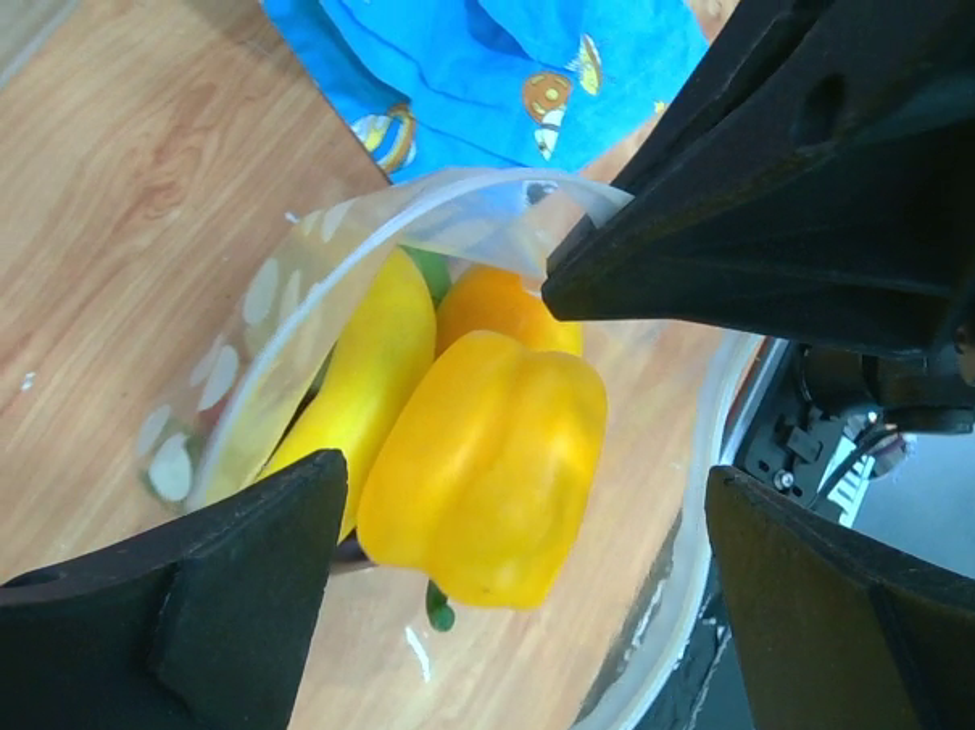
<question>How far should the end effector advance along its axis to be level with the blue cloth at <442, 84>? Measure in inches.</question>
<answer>12.0</answer>
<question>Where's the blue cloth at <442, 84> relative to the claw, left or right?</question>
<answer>left</answer>
